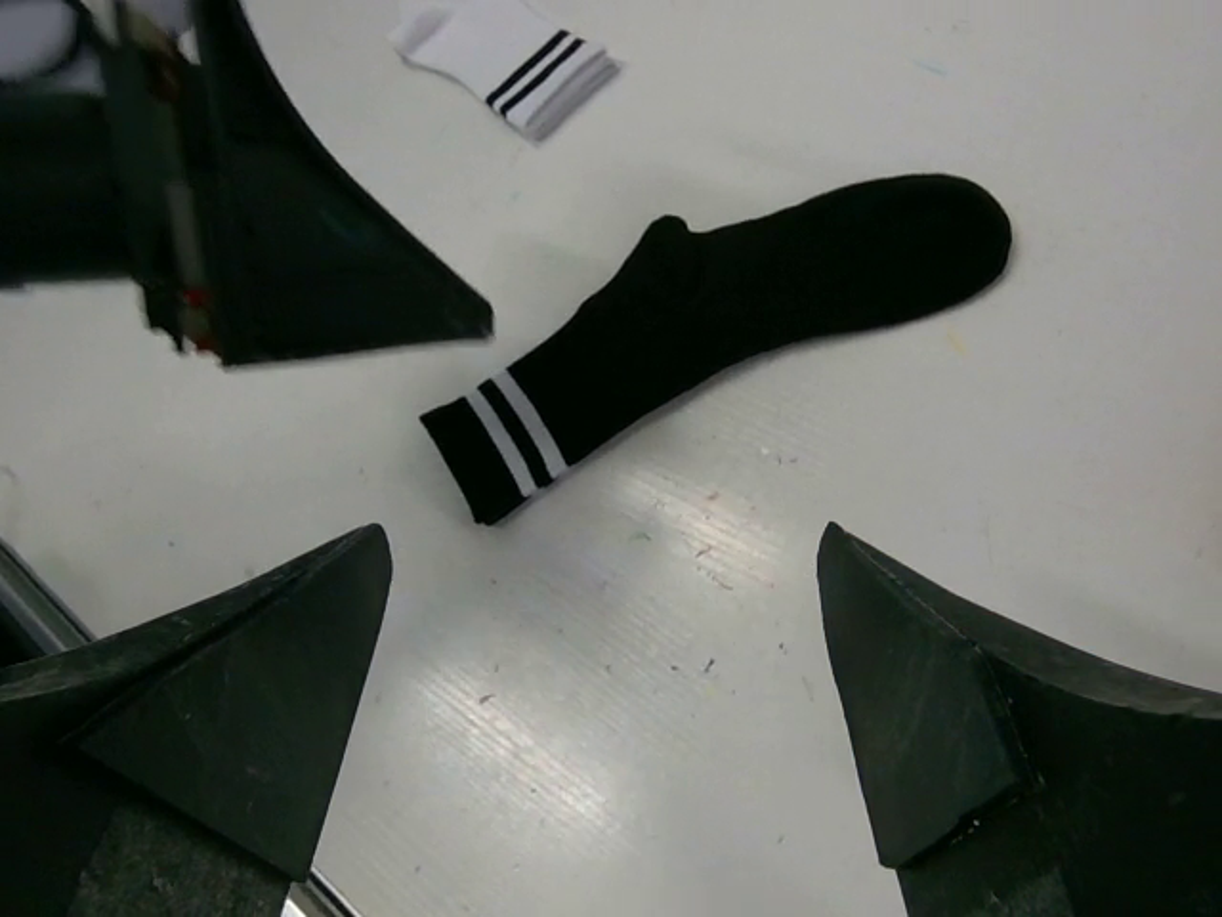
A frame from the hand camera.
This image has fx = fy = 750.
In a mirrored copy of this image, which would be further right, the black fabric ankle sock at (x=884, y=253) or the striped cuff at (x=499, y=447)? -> The striped cuff
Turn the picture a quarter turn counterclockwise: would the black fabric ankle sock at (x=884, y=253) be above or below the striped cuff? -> Above
